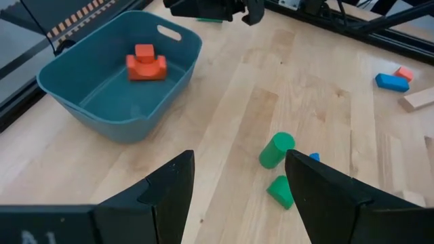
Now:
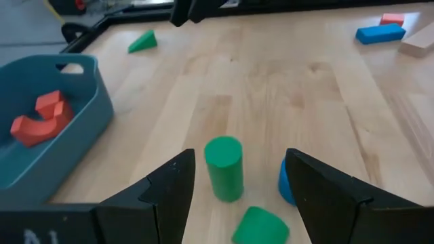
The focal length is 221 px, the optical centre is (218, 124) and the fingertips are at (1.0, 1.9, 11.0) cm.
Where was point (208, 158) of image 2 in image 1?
[275, 142]
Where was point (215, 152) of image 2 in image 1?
[279, 141]
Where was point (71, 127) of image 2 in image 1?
[176, 87]
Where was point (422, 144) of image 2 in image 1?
[384, 170]
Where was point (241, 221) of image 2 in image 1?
[273, 182]
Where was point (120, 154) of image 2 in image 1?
[196, 113]
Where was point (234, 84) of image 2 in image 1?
[281, 85]
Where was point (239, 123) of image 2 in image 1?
[281, 118]
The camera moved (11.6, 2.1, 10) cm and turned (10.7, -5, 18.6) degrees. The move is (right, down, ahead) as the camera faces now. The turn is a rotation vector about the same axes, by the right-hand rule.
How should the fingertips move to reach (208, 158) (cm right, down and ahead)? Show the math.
Same point in image 1: (275, 142)
Lens distortion: small
With the camera's turn undone = (275, 142) rotated by (-10.7, 5, -18.6) degrees = (307, 161)
Disparity in x = 307 - 208 = 99 px
Pixels from centre = 307 - 218 = 89 px
Depth = (focal length * move right - pixels from centre * move ahead) / disparity = (221 * 11.6 - 89 * 10) / 99 = (2563.6 - 890) / 99 = 1673.6 / 99 = 16.9 cm
Right of the camera = (x - centre x) * depth / focal length = (208 - 218) * 16.9 / 221 = -0.8 cm
Down from the camera = (y - centre y) * depth / focal length = (158 - 124) * 16.9 / 221 = 2.6 cm
Offset = (right, down, depth) - fingertips = (-0.8, 2.6, 16.9) - (1.0, 1.9, 11.0) = (-1.8, 0.7, 5.9) cm
Would closing now pinch that exact spot? no
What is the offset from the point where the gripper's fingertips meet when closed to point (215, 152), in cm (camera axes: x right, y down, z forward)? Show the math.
Same point in image 1: (279, 141)
Lens distortion: small
With the camera's turn undone = (279, 141) rotated by (-10.7, 5, -18.6) degrees = (311, 159)
Disparity in x = 311 - 215 = 96 px
Pixels from centre = 311 - 218 = 93 px
Depth = (focal length * move right - pixels from centre * move ahead) / disparity = (221 * 11.6 - 93 * 10) / 96 = (2563.6 - 930) / 96 = 1633.6 / 96 = 17.0 cm
Right of the camera = (x - centre x) * depth / focal length = (215 - 218) * 17.0 / 221 = -0.2 cm
Down from the camera = (y - centre y) * depth / focal length = (152 - 124) * 17.0 / 221 = 2.2 cm
Offset = (right, down, depth) - fingertips = (-0.2, 2.2, 17.0) - (1.0, 1.9, 11.0) = (-1.2, 0.3, 6.0) cm
Would closing now pinch that exact spot? no
